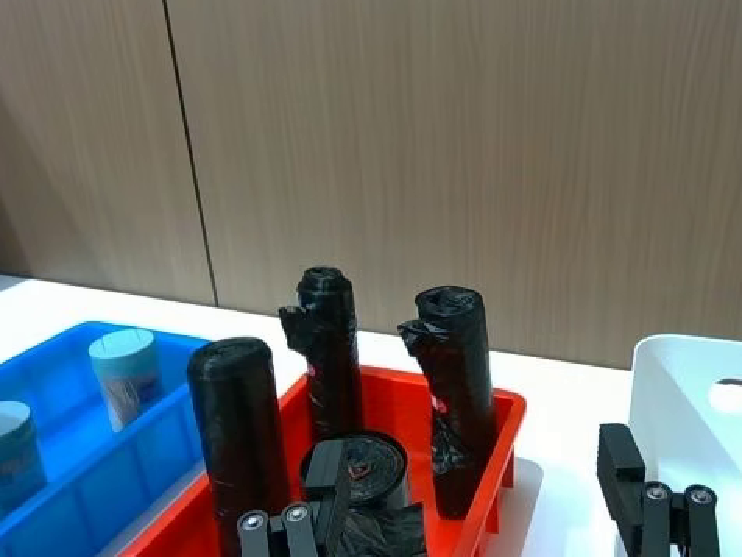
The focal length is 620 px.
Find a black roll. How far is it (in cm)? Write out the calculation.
Pixel: (231, 373)
Edge pixels: (207, 469), (284, 457)
Size in pixels = √((284 - 207)² + (469 - 457)²) = 78 px
Real size ≈ 4.2 cm
Depth = focal length · real size / size in pixels = 620 · 4.2 / 78 = 33.4 cm
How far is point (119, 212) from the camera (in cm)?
75.4
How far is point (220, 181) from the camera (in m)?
0.693
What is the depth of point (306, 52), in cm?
60.8
